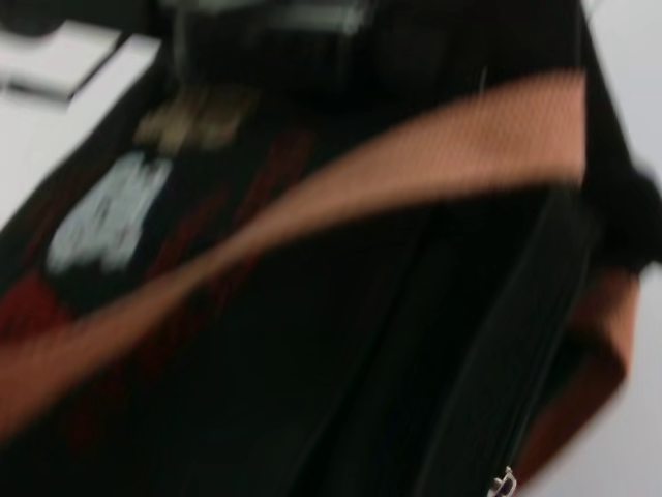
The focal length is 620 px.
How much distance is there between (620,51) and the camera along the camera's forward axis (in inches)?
24.96

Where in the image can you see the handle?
(311, 198)

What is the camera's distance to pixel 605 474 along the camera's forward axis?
504 mm

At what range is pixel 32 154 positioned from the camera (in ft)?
1.980

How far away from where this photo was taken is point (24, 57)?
64.8 cm

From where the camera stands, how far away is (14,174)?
596 millimetres

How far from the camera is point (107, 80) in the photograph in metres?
0.623

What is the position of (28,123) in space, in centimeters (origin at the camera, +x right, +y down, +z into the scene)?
(-30.2, -12.3, 61.8)

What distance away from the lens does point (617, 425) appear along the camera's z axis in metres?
0.514

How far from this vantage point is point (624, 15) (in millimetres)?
646

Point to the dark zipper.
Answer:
(522, 343)
